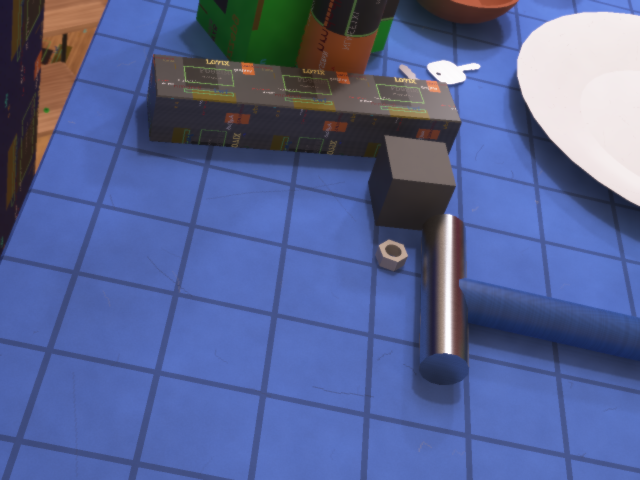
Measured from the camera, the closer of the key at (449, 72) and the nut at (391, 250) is the nut.
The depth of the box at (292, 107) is 65.7 cm.
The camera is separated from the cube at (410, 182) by 62.9 cm.
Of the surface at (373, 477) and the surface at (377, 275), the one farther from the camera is the surface at (377, 275).
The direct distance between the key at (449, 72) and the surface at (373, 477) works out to 36.7 cm.
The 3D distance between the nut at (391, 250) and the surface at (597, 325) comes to 12.7 cm.
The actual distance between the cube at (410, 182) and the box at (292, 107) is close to 9.1 cm.
